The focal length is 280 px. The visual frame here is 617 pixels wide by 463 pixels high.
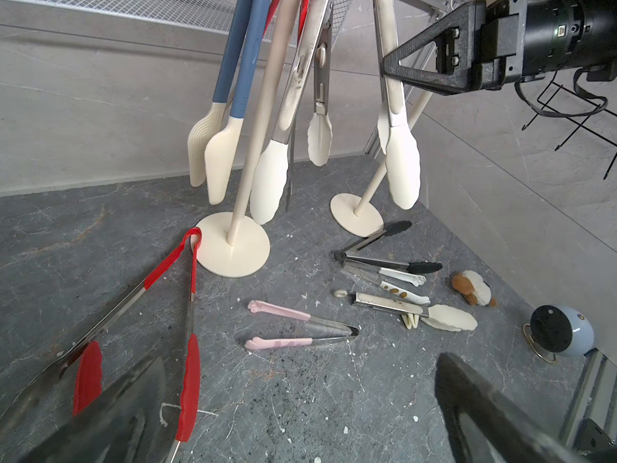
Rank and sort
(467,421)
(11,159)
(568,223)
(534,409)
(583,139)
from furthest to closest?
(568,223), (583,139), (534,409), (11,159), (467,421)

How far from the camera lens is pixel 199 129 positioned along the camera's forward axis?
28.0cm

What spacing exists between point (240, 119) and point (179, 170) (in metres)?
0.388

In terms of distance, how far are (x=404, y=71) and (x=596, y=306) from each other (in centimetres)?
72.0

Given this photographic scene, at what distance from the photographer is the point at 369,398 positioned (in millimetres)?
414

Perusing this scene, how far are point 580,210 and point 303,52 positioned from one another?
2.317 feet

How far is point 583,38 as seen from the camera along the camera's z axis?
23.1cm

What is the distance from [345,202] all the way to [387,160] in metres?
0.399

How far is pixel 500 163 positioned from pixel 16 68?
93.6 cm

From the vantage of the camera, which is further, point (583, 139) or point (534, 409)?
point (583, 139)

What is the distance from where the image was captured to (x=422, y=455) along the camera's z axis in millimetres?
391

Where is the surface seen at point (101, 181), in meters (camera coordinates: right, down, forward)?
(-0.379, -0.086, 0.493)

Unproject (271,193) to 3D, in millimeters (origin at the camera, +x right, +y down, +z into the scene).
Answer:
(-43, -42, 318)

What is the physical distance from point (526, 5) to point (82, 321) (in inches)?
21.81

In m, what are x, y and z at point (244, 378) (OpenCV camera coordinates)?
(-0.085, 0.178, 0.372)

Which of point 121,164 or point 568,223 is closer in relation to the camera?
point 121,164

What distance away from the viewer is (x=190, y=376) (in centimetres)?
29.4

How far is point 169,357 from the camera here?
35.7 cm

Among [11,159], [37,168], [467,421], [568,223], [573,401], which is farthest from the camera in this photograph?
[568,223]

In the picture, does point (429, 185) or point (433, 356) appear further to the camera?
point (429, 185)

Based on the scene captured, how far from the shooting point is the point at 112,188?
1.608 feet

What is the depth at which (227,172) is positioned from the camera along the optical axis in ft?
0.911

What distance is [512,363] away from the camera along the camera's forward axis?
1.792ft
